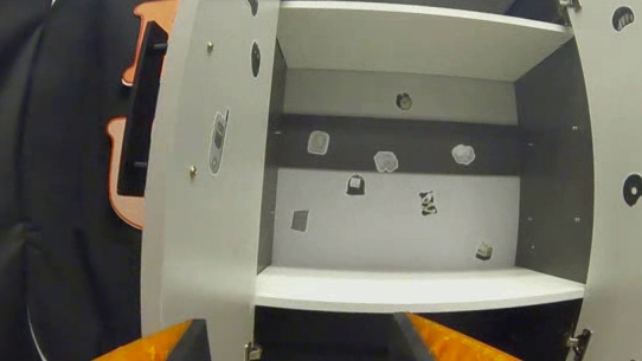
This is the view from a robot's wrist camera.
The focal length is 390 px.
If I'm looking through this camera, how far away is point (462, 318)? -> 67 cm
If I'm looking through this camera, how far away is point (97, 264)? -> 90 cm
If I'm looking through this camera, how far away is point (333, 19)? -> 51 cm
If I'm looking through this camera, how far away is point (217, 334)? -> 29 cm
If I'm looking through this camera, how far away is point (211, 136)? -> 26 cm
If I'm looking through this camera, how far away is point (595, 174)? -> 42 cm
